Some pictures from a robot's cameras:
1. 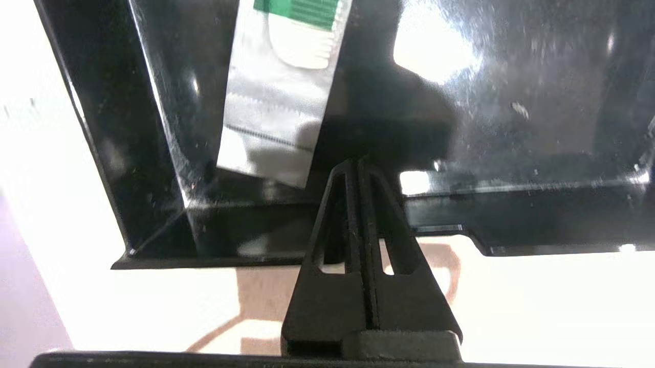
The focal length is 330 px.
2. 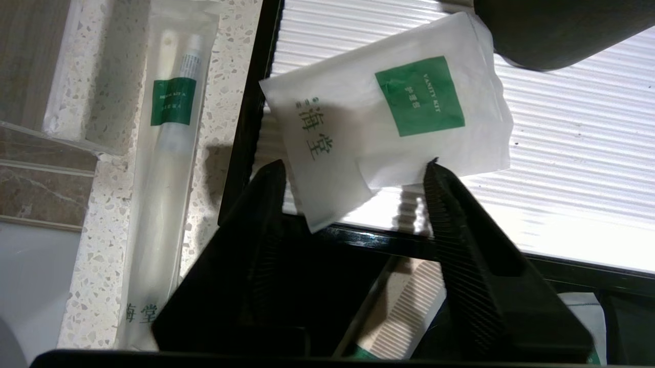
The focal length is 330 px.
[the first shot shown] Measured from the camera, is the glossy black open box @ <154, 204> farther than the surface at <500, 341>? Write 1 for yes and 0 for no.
0
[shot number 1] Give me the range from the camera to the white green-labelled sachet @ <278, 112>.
144 mm
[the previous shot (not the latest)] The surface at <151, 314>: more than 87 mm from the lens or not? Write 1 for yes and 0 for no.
1
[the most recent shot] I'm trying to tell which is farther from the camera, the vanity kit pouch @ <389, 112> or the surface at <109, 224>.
The surface at <109, 224>
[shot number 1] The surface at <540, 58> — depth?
129 mm
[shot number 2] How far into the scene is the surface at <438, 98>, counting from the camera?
127 mm
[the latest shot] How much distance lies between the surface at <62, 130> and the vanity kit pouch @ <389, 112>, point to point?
160 mm
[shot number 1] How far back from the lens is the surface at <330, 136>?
147 mm
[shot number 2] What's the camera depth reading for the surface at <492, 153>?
137 mm
